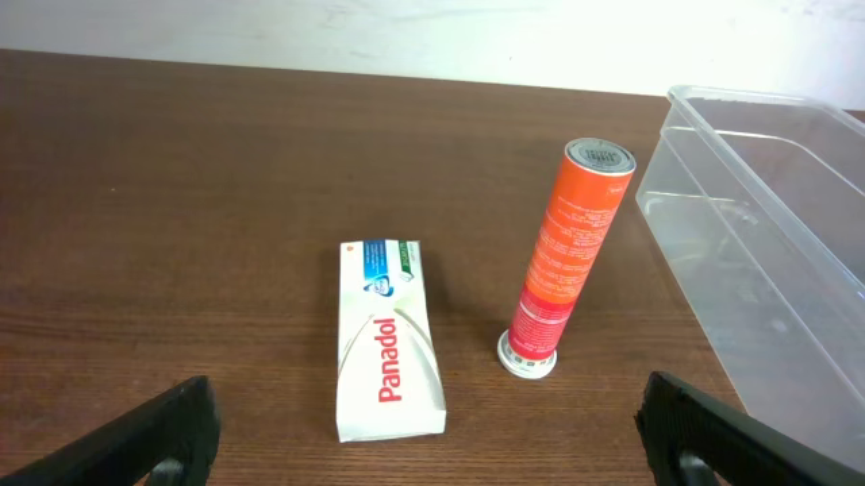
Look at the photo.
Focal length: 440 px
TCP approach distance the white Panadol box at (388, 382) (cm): 8.9
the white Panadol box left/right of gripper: left
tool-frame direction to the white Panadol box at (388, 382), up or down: down
